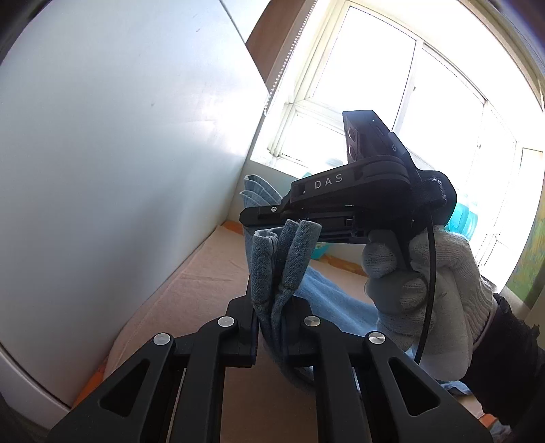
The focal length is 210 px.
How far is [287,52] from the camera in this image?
438 mm

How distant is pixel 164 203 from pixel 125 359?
0.610 ft

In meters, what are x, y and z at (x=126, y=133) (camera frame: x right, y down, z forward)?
(-0.103, -0.066, 0.114)

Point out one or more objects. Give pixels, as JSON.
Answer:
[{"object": "window", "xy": [392, 102]}, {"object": "pants", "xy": [286, 251]}]

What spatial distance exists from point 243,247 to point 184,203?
0.228 meters

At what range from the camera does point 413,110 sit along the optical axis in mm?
1053

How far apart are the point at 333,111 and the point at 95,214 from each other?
1.333m

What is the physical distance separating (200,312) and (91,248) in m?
0.188

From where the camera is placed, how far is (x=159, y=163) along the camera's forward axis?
0.589 feet

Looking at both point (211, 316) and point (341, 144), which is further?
point (341, 144)

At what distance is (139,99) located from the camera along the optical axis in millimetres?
107

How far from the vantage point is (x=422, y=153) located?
1.149 metres

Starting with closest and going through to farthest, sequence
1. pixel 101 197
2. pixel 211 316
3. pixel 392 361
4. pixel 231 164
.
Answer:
pixel 392 361 → pixel 101 197 → pixel 211 316 → pixel 231 164

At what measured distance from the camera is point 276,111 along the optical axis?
63.6 centimetres

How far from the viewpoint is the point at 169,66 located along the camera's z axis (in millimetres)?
113

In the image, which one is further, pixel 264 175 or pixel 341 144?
pixel 341 144

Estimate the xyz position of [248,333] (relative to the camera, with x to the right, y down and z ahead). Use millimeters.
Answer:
(-8, 39, 69)

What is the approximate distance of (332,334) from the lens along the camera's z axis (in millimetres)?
63
